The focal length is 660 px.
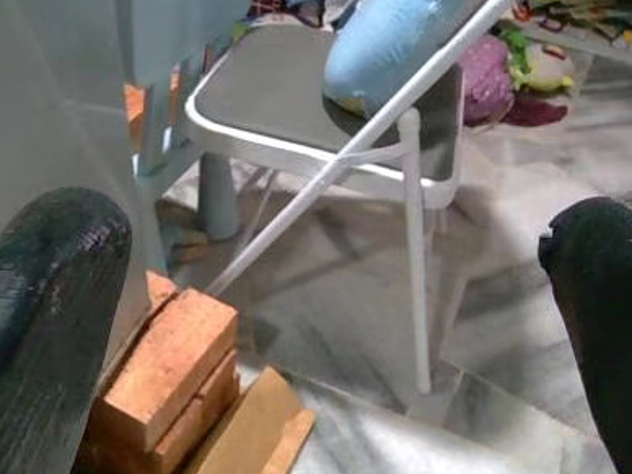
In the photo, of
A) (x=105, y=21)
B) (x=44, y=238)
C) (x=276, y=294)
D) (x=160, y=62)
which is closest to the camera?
(x=44, y=238)

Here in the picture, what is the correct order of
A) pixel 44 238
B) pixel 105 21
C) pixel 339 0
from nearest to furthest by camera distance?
pixel 44 238 → pixel 105 21 → pixel 339 0

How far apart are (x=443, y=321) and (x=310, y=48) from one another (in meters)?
0.514

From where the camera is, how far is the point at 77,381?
8.2cm

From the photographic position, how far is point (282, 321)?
1.109m

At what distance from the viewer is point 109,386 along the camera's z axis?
0.760 meters

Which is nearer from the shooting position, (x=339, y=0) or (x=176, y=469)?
(x=176, y=469)

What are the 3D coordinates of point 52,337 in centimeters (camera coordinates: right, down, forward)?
(-2.9, 1.1, 7.2)

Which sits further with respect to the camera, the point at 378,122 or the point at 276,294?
the point at 276,294

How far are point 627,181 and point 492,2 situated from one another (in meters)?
1.052

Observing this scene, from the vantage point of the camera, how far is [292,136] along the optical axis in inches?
32.79

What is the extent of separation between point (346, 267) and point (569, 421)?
1.434 feet

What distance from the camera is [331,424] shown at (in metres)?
0.977

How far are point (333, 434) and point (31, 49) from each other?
26.99 inches

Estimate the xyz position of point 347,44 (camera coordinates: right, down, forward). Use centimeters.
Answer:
(4.0, -24.7, 83.8)

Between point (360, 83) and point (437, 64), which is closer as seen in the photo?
point (437, 64)

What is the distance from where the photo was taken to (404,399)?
1.022m

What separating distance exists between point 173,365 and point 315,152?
1.019 feet

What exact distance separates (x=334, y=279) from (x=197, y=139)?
44.7cm

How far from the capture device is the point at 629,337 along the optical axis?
8.3cm

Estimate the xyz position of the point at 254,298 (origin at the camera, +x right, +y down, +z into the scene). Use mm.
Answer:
(-106, 105, 1140)

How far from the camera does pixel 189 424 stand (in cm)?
83.5

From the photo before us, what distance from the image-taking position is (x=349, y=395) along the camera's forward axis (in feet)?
3.338
